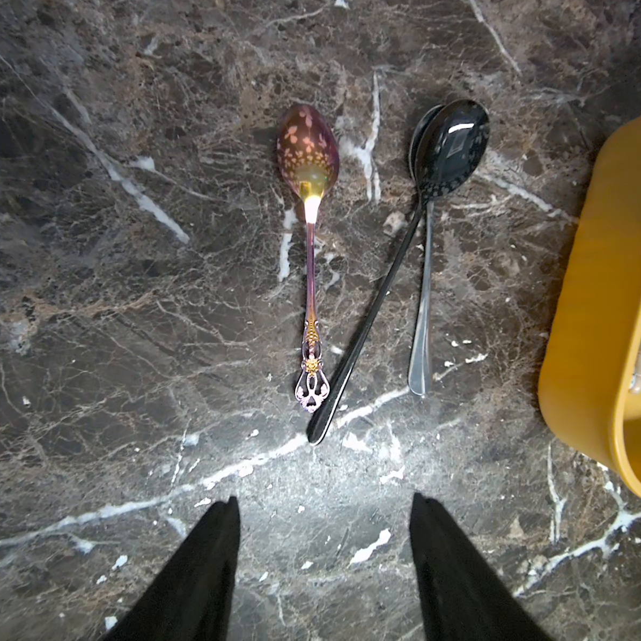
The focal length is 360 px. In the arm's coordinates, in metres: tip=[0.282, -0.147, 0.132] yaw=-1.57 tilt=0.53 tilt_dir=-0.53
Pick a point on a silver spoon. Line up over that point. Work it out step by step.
Silver spoon: at (423, 331)
Spot straight below the gripper: (261, 399)
Offset right in the image ≈ 0.104 m
Offset up in the image ≈ 0.034 m
Image right, in the arm's axes = (cos(yaw), sin(yaw)) = (cos(-1.57), sin(-1.57)) = (0.001, -1.000)
Image up, in the arm's axes = (-sin(yaw), cos(yaw)) = (1.000, 0.001)
Move = offset right × image right + offset up × image up = 0.104 × (0.001, -1.000) + 0.034 × (1.000, 0.001) = (0.034, -0.104) m
Target = tip + move = (0.282, -0.147) + (0.034, -0.104) = (0.316, -0.251) m
Distance to move = √(0.034² + (-0.104)²) = 0.109 m
Lined up to begin with (within 0.02 m)? 0.109 ≥ 0.02, so no
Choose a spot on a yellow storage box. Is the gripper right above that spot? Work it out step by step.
Yellow storage box: at (594, 309)
Spot straight below the gripper: (261, 399)
Offset right in the image ≈ 0.199 m
Offset up in the image ≈ 0.047 m
Image right, in the arm's axes = (cos(yaw), sin(yaw)) = (cos(-1.57), sin(-1.57)) = (0.001, -1.000)
Image up, in the arm's axes = (-sin(yaw), cos(yaw)) = (1.000, 0.001)
Move = offset right × image right + offset up × image up = 0.199 × (0.001, -1.000) + 0.047 × (1.000, 0.001) = (0.047, -0.199) m
Target = tip + move = (0.282, -0.147) + (0.047, -0.199) = (0.329, -0.346) m
Distance to move = √(0.047² + (-0.199)²) = 0.204 m
Lined up (within 0.02 m)? 0.204 ≥ 0.02, so no
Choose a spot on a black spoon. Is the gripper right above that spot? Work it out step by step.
Black spoon: at (454, 144)
Spot straight below the gripper: (261, 399)
Offset right in the image ≈ 0.106 m
Offset up in the image ≈ 0.136 m
Image right, in the arm's axes = (cos(yaw), sin(yaw)) = (cos(-1.57), sin(-1.57)) = (0.001, -1.000)
Image up, in the arm's axes = (-sin(yaw), cos(yaw)) = (1.000, 0.001)
Move = offset right × image right + offset up × image up = 0.106 × (0.001, -1.000) + 0.136 × (1.000, 0.001) = (0.136, -0.106) m
Target = tip + move = (0.282, -0.147) + (0.136, -0.106) = (0.418, -0.253) m
Distance to move = √(0.136² + (-0.106)²) = 0.172 m
Lined up (within 0.02 m)? 0.172 ≥ 0.02, so no
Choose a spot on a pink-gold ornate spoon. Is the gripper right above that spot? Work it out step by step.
Pink-gold ornate spoon: at (308, 163)
Spot straight below the gripper: (261, 399)
Offset right in the image ≈ 0.023 m
Offset up in the image ≈ 0.121 m
Image right, in the arm's axes = (cos(yaw), sin(yaw)) = (cos(-1.57), sin(-1.57)) = (0.001, -1.000)
Image up, in the arm's axes = (-sin(yaw), cos(yaw)) = (1.000, 0.001)
Move = offset right × image right + offset up × image up = 0.023 × (0.001, -1.000) + 0.121 × (1.000, 0.001) = (0.121, -0.023) m
Target = tip + move = (0.282, -0.147) + (0.121, -0.023) = (0.403, -0.170) m
Distance to move = √(0.121² + (-0.023)²) = 0.123 m
Lined up (within 0.02 m)? 0.123 ≥ 0.02, so no
